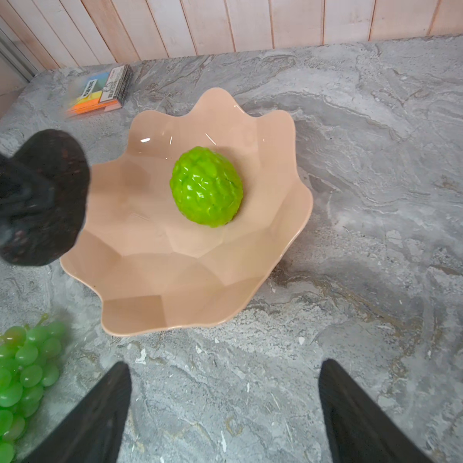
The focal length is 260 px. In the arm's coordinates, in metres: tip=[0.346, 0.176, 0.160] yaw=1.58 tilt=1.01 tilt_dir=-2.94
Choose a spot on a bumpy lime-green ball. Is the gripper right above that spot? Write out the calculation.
Bumpy lime-green ball: pixel (205, 180)
Where the gripper would land: (280, 383)
Error right in the image ≈ -0.044 m
Error up in the image ≈ 0.152 m
Image right, in the arm's axes = (cos(yaw), sin(yaw)) = (cos(1.58), sin(1.58)) = (-0.009, 1.000)
Image up, in the arm's axes = (-sin(yaw), cos(yaw)) = (-1.000, -0.009)
Move = error right × image right + error up × image up = -0.044 × (-0.009, 1.000) + 0.152 × (-1.000, -0.009) = (-0.152, -0.045) m
Target = tip + move = (0.346, 0.176) + (-0.152, -0.045) = (0.194, 0.131) m
Distance to move = √((-0.152)² + (-0.045)²) = 0.159 m
Lined up (within 0.02 m)? 0.159 ≥ 0.02, so no
